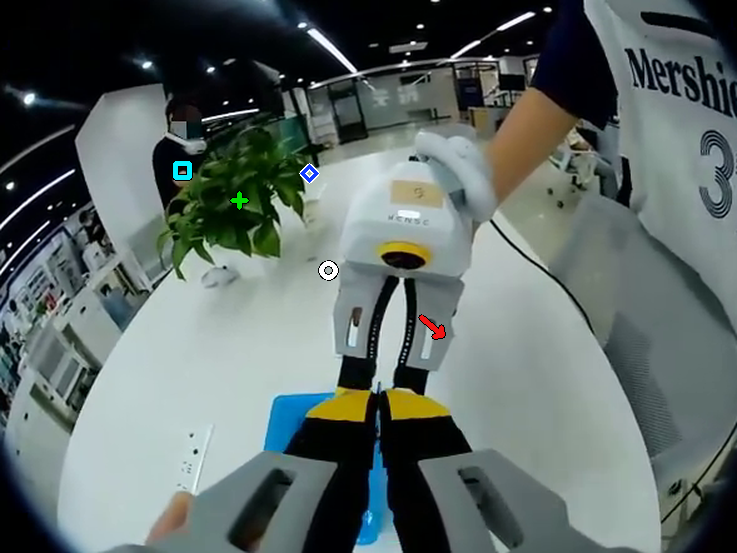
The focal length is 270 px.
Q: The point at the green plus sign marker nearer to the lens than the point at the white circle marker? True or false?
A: true
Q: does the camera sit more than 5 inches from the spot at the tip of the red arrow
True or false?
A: true
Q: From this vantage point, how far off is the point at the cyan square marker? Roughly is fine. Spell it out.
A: forty-two inches
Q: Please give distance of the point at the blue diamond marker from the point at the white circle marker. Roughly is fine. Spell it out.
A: forty-seven inches
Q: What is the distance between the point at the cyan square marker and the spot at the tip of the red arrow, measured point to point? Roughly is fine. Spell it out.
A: fifty-eight inches
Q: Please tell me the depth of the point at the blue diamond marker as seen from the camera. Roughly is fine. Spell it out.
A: sixty-one inches
